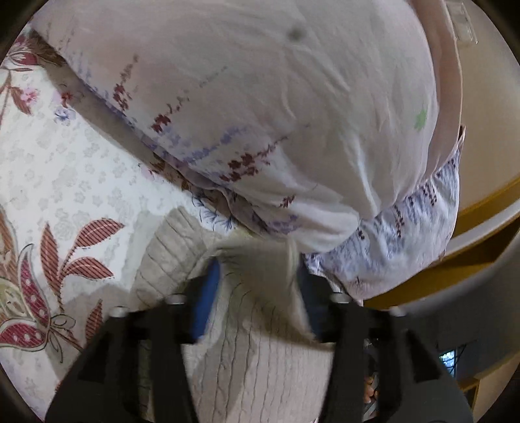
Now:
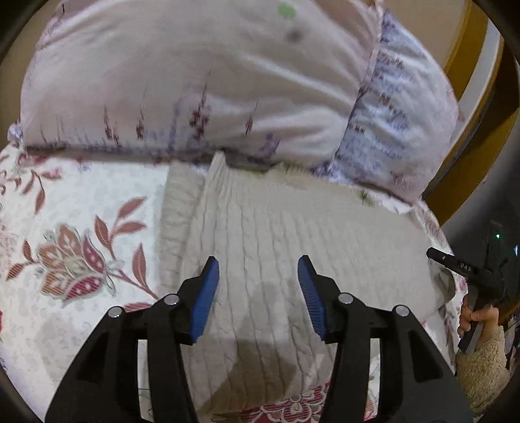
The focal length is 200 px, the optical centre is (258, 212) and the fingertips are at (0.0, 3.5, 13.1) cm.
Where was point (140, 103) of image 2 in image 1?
[188, 88]
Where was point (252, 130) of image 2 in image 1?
[286, 208]
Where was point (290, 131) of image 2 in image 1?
[315, 224]
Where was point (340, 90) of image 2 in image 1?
[378, 205]
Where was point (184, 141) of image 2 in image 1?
[206, 170]
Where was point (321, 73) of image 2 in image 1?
[382, 188]
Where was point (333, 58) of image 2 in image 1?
[403, 180]
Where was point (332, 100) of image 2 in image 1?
[367, 211]
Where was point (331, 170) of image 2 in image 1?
[315, 259]
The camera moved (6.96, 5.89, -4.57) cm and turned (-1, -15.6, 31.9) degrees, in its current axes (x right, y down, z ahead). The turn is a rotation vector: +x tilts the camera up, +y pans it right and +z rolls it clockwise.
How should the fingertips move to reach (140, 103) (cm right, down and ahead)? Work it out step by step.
Match in image 1: (188, 88)
Lens distortion: too large to triangulate
Depth by eye ≈ 14.8 cm
Right of the camera ≈ -11.5 cm
Down from the camera ≈ -10.5 cm
Offset = (right, down, depth) − fingertips = (-11.5, -10.5, 14.8) − (0.0, 3.5, 13.1) = (-11.5, -14.0, 1.7) cm
Would closing now pinch that exact spot? no
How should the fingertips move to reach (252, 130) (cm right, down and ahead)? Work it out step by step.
Match in image 1: (286, 208)
Lens distortion: small
With the camera's turn undone = (286, 208) rotated by (1, 15.6, -31.9) degrees = (334, 173)
Disparity in x = 334 − 252 = 82 px
Pixels from centre = 334 − 258 = 76 px
Depth = (focal length × move right − pixels from centre × move ahead) / disparity = (200 × 6.96 − 76 × (-4.57)) / 82 = (1392 − (-347.32)) / 82 = 1739.32 / 82 = 21.2 cm
Right of the camera ≈ -0.7 cm
Down from the camera ≈ -9.2 cm
Offset = (right, down, depth) − fingertips = (-0.7, -9.2, 21.2) − (0.0, 3.5, 13.1) = (-0.7, -12.7, 8.1) cm
Would closing now pinch that exact spot? no
